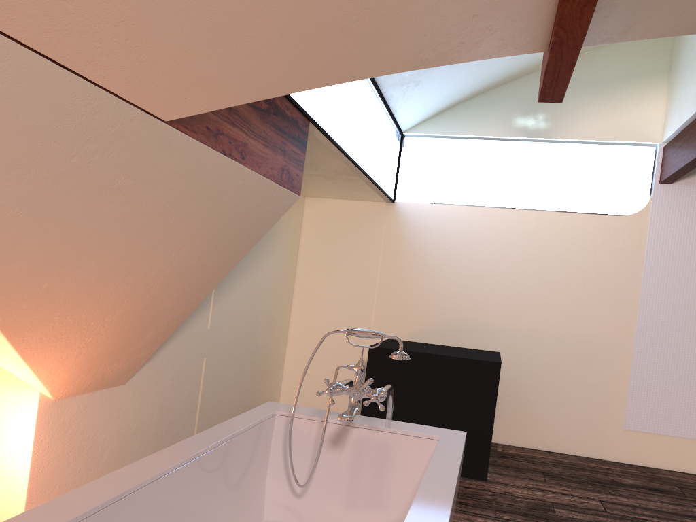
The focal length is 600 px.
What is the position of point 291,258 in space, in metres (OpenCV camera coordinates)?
(-0.49, -0.23, 5.22)

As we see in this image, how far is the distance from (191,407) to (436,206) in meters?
2.61

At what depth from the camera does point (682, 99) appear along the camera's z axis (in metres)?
4.30

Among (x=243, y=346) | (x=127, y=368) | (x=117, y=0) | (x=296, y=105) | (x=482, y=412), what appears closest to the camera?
(x=117, y=0)

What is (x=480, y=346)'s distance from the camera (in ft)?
16.3

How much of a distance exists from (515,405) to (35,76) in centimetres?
442

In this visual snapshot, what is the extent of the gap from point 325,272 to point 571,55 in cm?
340

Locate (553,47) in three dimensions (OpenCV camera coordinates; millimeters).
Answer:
(707, -816, 2072)

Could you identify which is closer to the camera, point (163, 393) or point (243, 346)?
point (163, 393)

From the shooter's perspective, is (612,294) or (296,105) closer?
(296,105)

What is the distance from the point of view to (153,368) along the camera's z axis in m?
3.26

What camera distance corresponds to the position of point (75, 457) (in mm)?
2729

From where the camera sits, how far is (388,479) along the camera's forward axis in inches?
85.9

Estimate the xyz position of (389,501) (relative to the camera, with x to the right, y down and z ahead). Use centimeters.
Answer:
(15, 78, 216)

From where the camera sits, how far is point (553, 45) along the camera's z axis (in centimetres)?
206

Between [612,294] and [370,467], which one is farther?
[612,294]

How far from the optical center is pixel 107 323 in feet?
7.67

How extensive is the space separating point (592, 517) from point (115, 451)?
8.64ft

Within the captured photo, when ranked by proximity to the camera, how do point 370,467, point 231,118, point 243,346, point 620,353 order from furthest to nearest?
point 620,353
point 243,346
point 370,467
point 231,118

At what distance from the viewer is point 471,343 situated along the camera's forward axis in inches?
197

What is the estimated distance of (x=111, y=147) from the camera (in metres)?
1.57

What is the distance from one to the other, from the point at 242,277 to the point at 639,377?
10.3ft

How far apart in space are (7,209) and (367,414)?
117 inches
